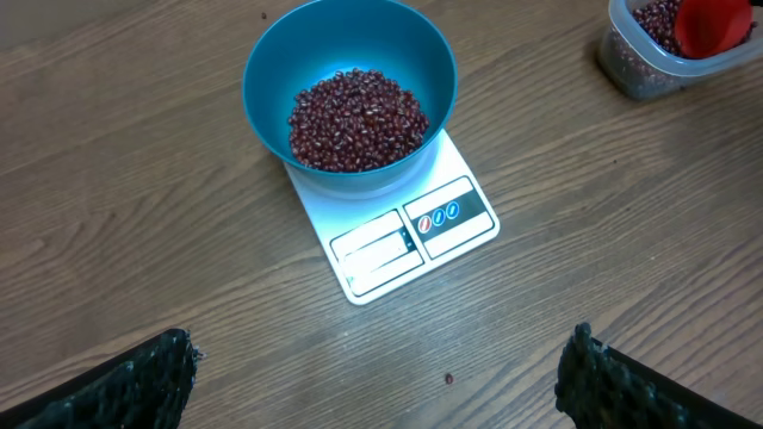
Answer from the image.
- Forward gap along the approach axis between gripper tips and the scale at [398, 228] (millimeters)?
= 237
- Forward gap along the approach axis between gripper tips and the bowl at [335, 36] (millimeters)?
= 318
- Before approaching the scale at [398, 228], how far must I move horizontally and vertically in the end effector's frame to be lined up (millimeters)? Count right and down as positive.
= (14, 91)
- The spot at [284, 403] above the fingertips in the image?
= no
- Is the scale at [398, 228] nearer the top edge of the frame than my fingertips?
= yes
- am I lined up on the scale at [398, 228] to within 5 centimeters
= no
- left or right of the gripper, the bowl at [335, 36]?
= left
